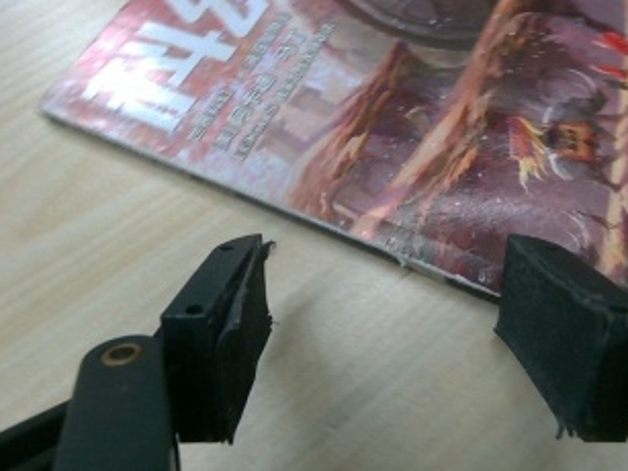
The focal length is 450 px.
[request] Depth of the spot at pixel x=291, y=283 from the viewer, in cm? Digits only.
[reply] 12.1
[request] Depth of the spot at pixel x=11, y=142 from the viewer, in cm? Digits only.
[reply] 16.2
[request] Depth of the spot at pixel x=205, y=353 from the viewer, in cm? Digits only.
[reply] 6.8
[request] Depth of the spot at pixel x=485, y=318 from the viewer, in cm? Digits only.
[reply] 10.7
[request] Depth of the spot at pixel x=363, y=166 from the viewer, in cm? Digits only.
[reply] 12.9
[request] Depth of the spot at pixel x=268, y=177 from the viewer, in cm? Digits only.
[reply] 13.6
